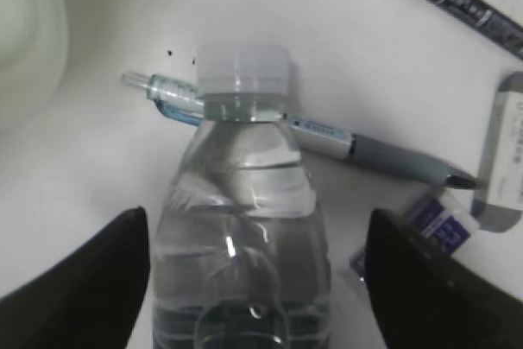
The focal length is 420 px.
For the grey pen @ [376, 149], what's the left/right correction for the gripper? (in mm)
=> Close to 47 mm to the right.
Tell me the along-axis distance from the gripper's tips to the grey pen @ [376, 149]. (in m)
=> Looks like 0.053 m.
